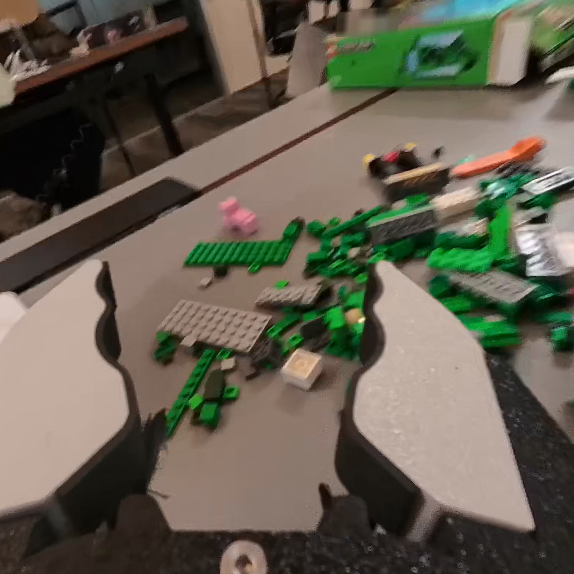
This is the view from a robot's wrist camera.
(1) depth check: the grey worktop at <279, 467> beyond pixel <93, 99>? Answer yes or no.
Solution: no
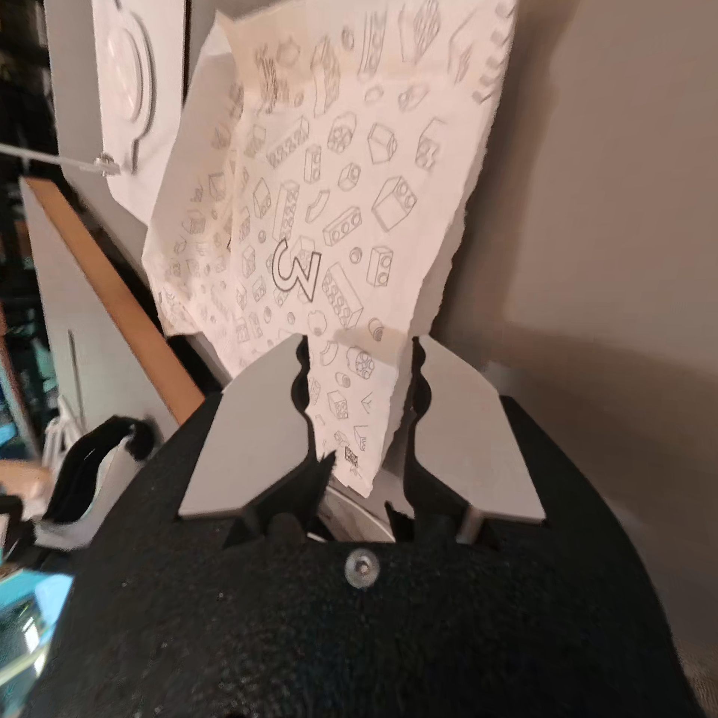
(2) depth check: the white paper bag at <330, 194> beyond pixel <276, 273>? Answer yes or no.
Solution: no
